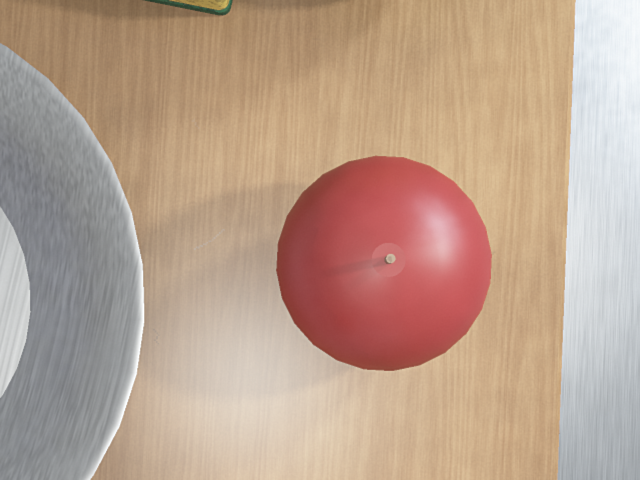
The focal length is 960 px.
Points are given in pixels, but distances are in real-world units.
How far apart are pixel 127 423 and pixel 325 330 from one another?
92mm

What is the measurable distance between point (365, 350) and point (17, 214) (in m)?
0.133

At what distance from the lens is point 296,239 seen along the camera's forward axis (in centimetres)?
28.1

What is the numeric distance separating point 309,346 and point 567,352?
0.991 metres

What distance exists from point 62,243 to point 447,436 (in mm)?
146

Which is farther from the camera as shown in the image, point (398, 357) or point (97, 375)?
point (97, 375)

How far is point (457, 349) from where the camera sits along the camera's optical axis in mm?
328

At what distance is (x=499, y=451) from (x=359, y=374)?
54mm

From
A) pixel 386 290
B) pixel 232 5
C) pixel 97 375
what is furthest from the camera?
pixel 232 5

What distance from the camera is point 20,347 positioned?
327 mm

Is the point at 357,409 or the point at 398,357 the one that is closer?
the point at 398,357

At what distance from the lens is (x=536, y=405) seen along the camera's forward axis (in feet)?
1.073

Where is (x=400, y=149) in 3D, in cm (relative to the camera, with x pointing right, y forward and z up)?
(2.8, 33.2, 3.1)

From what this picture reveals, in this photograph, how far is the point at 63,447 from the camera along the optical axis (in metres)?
0.311

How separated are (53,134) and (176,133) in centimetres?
4.2

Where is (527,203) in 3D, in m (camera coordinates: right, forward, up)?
(0.072, 0.331, 0.013)

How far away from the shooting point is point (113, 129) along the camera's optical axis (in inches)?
13.17

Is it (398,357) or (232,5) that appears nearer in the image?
(398,357)

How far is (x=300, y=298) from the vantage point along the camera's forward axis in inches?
11.05

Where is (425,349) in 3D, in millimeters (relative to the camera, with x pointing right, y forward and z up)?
(31, 281, -32)

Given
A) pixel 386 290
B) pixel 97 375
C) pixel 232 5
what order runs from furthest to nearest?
pixel 232 5
pixel 97 375
pixel 386 290

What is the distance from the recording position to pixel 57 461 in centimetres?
31.0

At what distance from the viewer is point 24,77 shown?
1.027ft
